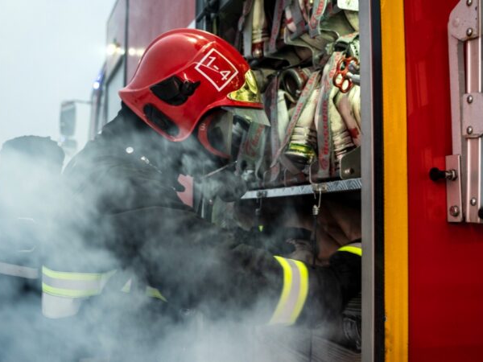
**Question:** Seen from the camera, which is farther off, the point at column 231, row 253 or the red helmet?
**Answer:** The red helmet

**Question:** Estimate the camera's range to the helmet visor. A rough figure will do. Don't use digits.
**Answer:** One hundred thirty-two centimetres

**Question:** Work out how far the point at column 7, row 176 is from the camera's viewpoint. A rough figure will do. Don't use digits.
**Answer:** One hundred five centimetres

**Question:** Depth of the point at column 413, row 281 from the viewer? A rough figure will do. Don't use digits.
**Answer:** Ninety-two centimetres

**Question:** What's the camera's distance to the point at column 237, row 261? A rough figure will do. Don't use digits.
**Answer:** One hundred four centimetres

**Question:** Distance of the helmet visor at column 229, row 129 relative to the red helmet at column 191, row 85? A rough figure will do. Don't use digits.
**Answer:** Thirteen centimetres

